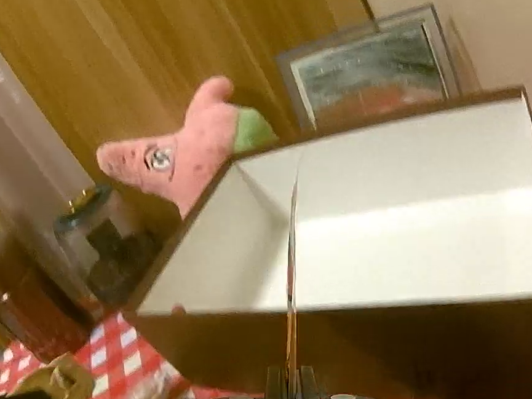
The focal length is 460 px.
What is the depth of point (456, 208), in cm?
45.2
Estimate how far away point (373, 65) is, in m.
0.516
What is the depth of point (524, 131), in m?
0.372
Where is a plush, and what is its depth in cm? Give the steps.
Position in the image: (174, 168)
Endpoints: (135, 187), (233, 104)
Span in pixels = √((233 - 135)² + (187 - 104)²) = 128 px
Real span ≈ 17.3 cm
Distance = focal length × real span / span in pixels = 460 × 17.3 / 128 = 62.2 cm
